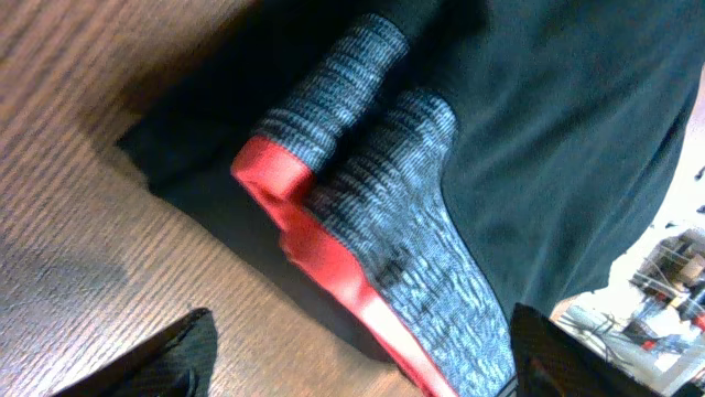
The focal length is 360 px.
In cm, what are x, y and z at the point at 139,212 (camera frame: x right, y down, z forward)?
(-5.8, 0.4, 9.8)

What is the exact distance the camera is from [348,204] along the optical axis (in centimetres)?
7.6

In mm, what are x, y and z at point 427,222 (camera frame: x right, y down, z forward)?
(24, 8, 111)

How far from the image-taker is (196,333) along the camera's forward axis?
7.7cm

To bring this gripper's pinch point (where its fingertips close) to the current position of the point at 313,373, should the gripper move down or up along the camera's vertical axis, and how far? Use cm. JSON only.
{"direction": "down", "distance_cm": 4.9}

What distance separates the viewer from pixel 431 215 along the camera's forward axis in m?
0.112

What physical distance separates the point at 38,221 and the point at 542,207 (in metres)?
0.174

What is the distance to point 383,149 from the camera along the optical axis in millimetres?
79

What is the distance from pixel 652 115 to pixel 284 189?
0.172 metres

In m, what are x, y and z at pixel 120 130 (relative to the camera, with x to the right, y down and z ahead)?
(-0.056, -0.016, 0.087)

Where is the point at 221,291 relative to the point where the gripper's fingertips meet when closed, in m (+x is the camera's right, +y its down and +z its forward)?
(-0.044, -0.002, 0.029)

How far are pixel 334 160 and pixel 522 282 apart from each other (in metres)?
0.128

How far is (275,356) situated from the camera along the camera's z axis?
0.152 metres

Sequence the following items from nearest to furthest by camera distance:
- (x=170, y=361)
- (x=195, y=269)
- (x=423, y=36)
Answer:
1. (x=170, y=361)
2. (x=423, y=36)
3. (x=195, y=269)

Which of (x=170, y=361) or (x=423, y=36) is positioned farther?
(x=423, y=36)

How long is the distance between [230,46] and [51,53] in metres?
0.037

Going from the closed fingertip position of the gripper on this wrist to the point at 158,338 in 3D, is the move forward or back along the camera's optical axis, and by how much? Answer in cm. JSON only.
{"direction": "back", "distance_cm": 2.2}

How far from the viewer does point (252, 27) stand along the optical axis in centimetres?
9.0

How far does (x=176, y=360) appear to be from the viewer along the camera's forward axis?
6.9 centimetres

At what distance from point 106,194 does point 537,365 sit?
109mm

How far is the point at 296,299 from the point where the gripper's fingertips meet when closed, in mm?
50

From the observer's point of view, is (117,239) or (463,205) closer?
(117,239)

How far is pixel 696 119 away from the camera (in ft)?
0.761

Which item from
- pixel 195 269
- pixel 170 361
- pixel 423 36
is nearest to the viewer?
pixel 170 361

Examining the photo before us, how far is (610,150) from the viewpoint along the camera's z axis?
15.8cm

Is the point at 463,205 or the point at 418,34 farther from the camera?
the point at 463,205
